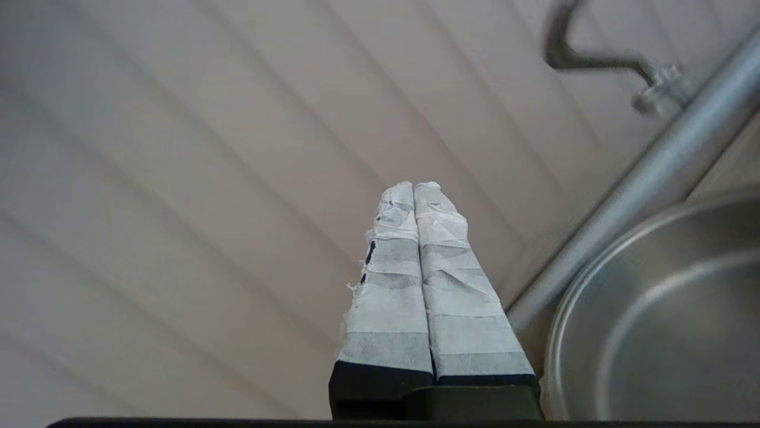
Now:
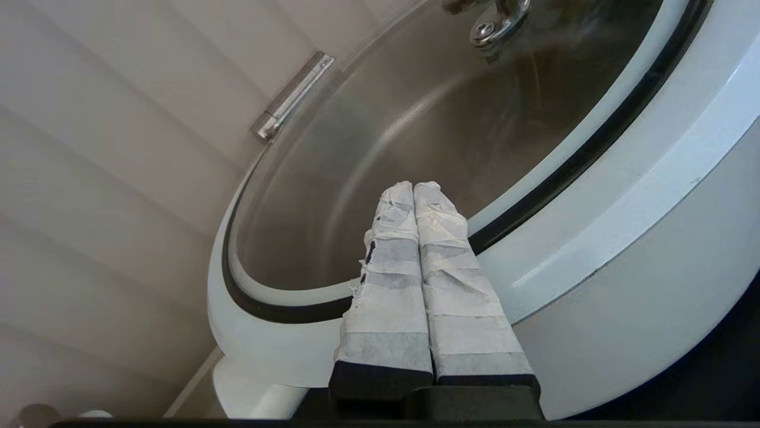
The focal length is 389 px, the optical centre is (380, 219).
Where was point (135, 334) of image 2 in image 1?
out of view
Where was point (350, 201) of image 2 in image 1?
[616, 366]
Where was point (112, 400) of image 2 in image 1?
out of view
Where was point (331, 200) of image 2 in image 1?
[601, 363]
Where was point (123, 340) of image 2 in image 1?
out of view
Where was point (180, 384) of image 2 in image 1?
out of view
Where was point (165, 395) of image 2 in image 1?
out of view
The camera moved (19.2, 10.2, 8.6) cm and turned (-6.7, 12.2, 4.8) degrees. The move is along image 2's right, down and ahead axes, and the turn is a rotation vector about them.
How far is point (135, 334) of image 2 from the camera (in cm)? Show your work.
Match in image 1: out of view, so can't triangulate
Depth by eye ~ 39.4 cm
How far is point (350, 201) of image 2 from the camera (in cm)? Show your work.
Match in image 1: (616, 366)
Lens distortion: small
Corrected for the turn = (616, 366) rotated by (6.7, -12.2, -4.8) degrees = (517, 290)
Disparity in x = 517 - 350 = 167 px
Pixels from centre = 517 - 380 = 137 px
Depth = (focal length * move right - pixels from centre * move ahead) / disparity = (389 * 19.2 - 137 * 8.6) / 167 = (7468.8 - 1178.2) / 167 = 6290.6 / 167 = 37.7 cm
